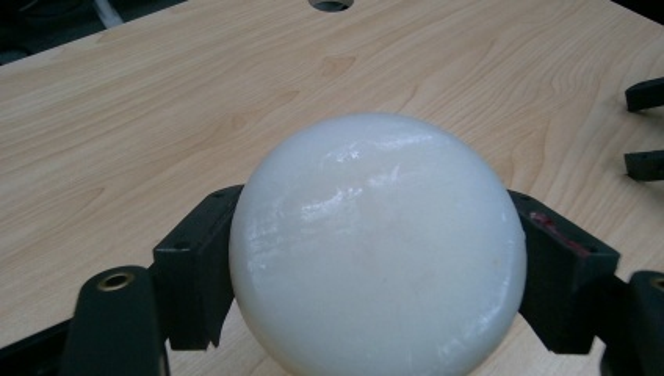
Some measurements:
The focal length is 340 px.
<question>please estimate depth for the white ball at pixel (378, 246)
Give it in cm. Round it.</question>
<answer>7</answer>
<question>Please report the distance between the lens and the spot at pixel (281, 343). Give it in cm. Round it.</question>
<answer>7</answer>
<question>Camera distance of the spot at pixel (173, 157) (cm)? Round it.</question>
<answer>25</answer>
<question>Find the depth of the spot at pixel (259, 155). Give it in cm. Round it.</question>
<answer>25</answer>
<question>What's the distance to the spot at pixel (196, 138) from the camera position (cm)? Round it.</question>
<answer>26</answer>
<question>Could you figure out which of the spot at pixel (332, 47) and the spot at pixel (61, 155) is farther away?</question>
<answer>spot at pixel (332, 47)</answer>
